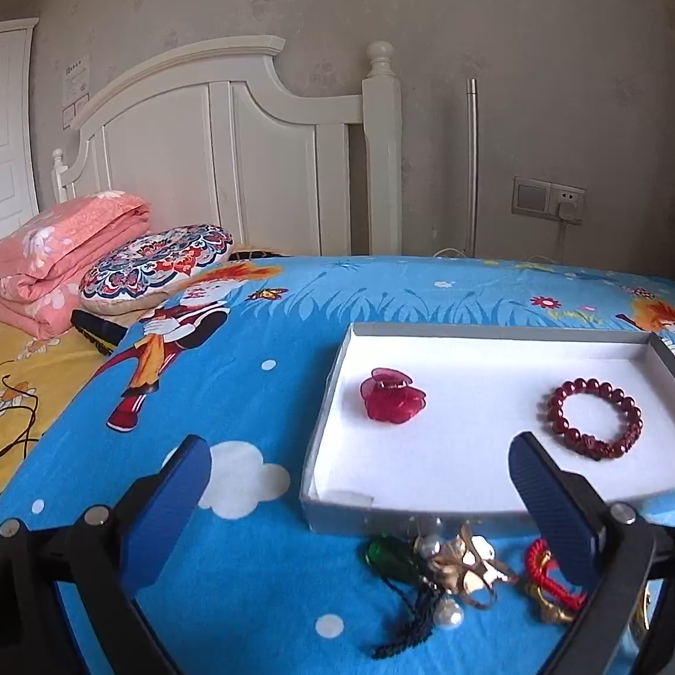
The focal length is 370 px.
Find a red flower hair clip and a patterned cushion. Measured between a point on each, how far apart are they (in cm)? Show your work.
Red flower hair clip: pixel (391, 401), depth ≈ 23.3 cm
Patterned cushion: pixel (157, 264), depth ≈ 61.6 cm
Gap across the image ≈ 44.7 cm
Depth gap = 61.6 − 23.3 = 38.3 cm
Distance = √(gap across the image² + depth gap²) = √(44.7² + 38.3²) = 58.9 cm
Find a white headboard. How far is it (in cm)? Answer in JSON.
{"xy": [219, 142], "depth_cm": 84.6}
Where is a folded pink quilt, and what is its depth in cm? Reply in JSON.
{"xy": [60, 261], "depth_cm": 71.4}
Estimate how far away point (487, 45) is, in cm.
58.6
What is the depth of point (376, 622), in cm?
12.8
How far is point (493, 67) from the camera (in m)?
0.61
